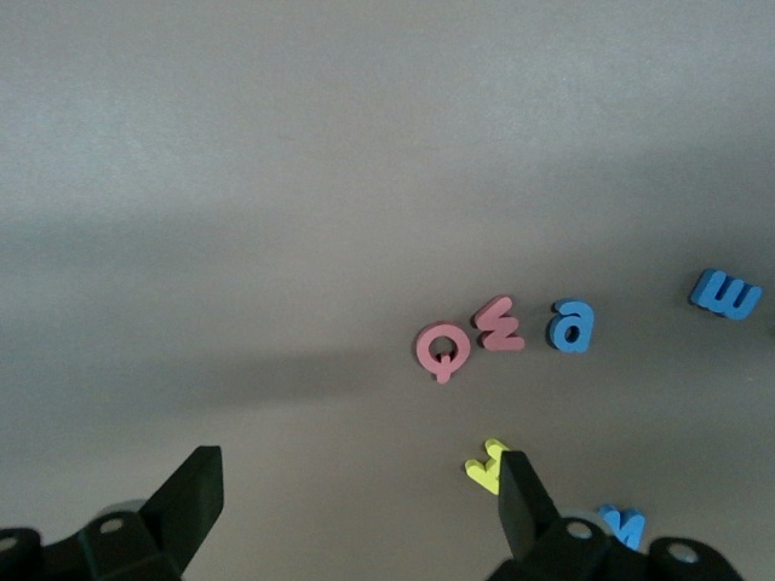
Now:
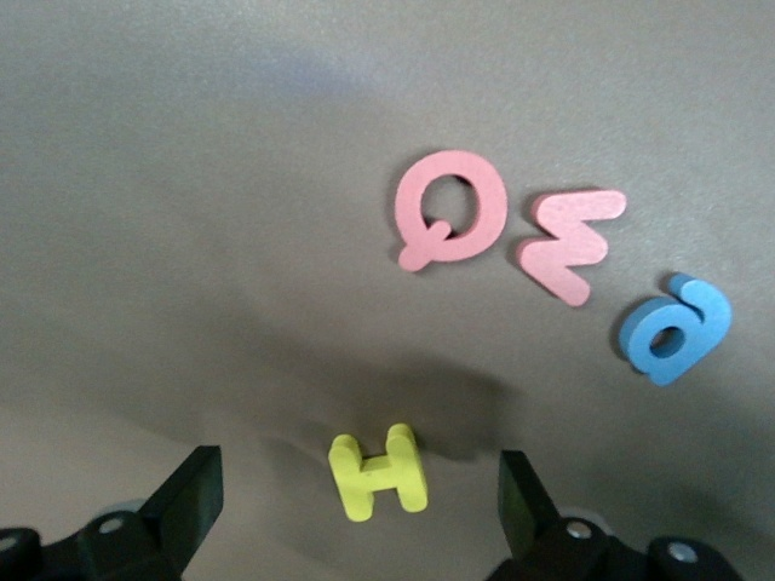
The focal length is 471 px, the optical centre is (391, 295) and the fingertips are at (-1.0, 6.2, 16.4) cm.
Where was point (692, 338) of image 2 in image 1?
[580, 326]
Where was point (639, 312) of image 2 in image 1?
[552, 329]
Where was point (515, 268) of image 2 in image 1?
[486, 351]
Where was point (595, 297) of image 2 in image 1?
[527, 339]
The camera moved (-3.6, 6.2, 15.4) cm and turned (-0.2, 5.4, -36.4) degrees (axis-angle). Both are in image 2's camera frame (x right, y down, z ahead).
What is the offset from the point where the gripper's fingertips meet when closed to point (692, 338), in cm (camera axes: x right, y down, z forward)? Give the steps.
Same point in image 1: (580, 326)
Lens distortion: small
Corrected for the turn = (580, 326) rotated by (0.2, -5.4, 36.4) degrees = (480, 413)
Disparity in x = 480 - 692 = -212 px
Pixels from centre = 480 - 391 = 89 px
Depth = (focal length × move right - pixels from centre × move ahead) / disparity = (471 × (-3.6) - 89 × 15.4) / (-212) = (-1695.6 - 1370.6) / (-212) = -3066.2 / (-212) = 14.5 cm
Right of the camera = (x - centre x) × depth / focal length = (692 - 391) × 14.5 / 471 = 9.3 cm
Down from the camera = (y - centre y) × depth / focal length = (338 - 295) × 14.5 / 471 = 1.3 cm
Offset = (right, down, depth) - fingertips = (9.3, 1.3, 14.5) - (-1.0, 6.2, 16.4) = (10.3, -4.9, -1.9) cm
Would closing now pinch that exact spot? no
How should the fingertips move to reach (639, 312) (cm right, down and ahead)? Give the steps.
Same point in image 1: (552, 329)
Lens distortion: small
Corrected for the turn = (552, 329) rotated by (0.2, -5.4, 36.4) degrees = (457, 400)
Disparity in x = 457 - 639 = -182 px
Pixels from centre = 457 - 391 = 66 px
Depth = (focal length × move right - pixels from centre × move ahead) / disparity = (471 × (-3.6) - 66 × 15.4) / (-182) = (-1695.6 - 1016.4) / (-182) = -2712 / (-182) = 14.9 cm
Right of the camera = (x - centre x) × depth / focal length = (639 - 391) × 14.9 / 471 = 7.8 cm
Down from the camera = (y - centre y) × depth / focal length = (312 - 295) × 14.9 / 471 = 0.5 cm
Offset = (right, down, depth) - fingertips = (7.8, 0.5, 14.9) - (-1.0, 6.2, 16.4) = (8.8, -5.7, -1.5) cm
Would closing now pinch that exact spot? no
